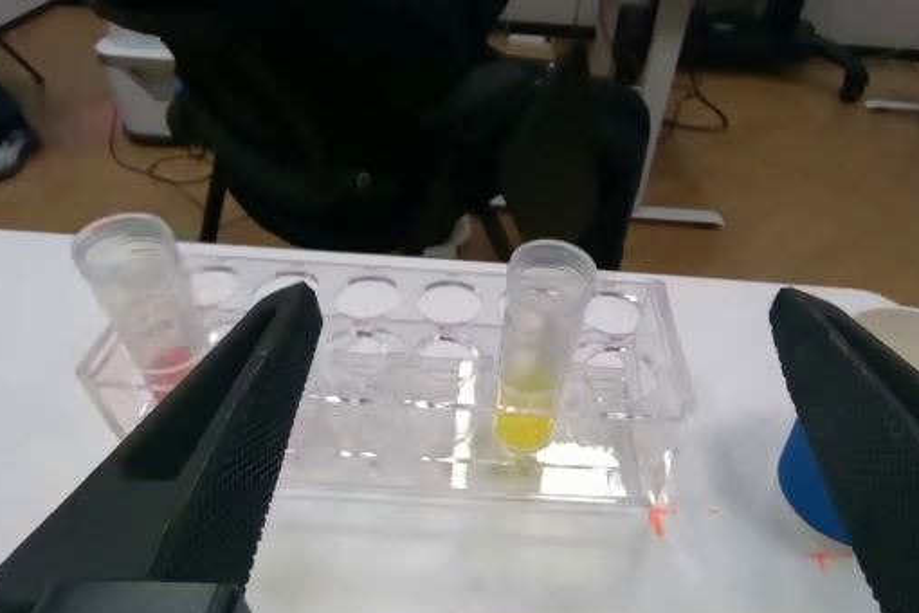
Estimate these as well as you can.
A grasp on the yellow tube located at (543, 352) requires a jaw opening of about 0.026 metres.
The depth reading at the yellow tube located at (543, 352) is 0.212 metres.
